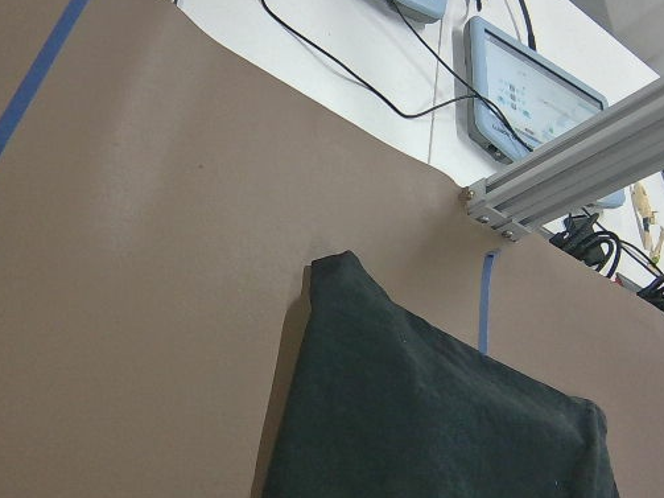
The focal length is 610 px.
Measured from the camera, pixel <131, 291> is 37.0 cm away.
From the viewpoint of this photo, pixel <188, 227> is 40.9 cm away.
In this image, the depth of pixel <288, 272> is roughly 44.4 cm.
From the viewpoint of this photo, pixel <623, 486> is 57.1 cm away.
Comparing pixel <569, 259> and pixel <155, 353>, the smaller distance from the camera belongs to pixel <155, 353>.
